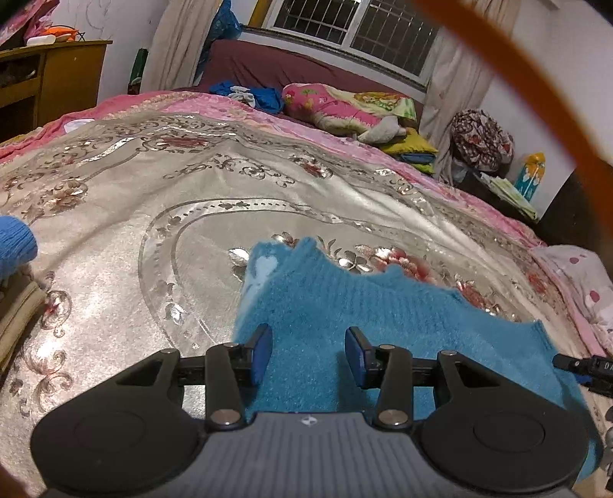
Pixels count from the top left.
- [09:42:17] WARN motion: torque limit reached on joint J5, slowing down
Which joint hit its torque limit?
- Joint J5 hit its torque limit.
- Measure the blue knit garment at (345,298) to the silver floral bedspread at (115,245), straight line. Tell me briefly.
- Just about 20.3 cm.
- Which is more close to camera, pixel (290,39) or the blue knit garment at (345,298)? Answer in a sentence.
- The blue knit garment at (345,298) is closest.
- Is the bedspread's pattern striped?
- No, it's floral.
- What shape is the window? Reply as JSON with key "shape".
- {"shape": "rectangular"}
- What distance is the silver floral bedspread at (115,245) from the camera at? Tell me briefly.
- Depth: 21.1 cm.
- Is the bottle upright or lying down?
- The bottle is upright.
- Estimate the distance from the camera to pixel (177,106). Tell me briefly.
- Roughly 73.7 cm.
